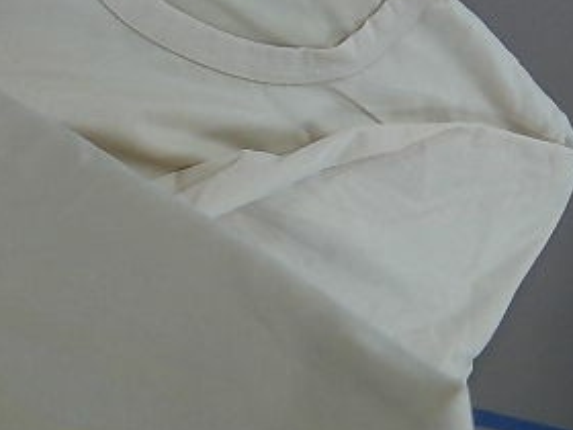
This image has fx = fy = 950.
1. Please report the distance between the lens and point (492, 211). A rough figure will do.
52 centimeters
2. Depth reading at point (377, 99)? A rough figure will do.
48 centimeters
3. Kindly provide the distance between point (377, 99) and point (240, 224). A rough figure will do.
10 centimeters
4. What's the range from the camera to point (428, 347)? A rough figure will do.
50 centimeters
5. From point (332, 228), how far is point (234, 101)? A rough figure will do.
8 centimeters
